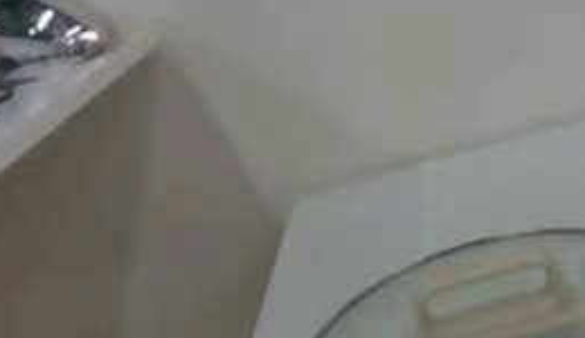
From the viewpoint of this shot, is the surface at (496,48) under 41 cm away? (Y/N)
N
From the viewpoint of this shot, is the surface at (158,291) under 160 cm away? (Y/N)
Y
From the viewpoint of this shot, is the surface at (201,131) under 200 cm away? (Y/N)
Y
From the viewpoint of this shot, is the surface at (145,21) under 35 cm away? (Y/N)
N
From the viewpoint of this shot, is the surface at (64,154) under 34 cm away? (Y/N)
N
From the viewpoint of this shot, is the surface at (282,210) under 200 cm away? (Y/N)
Y
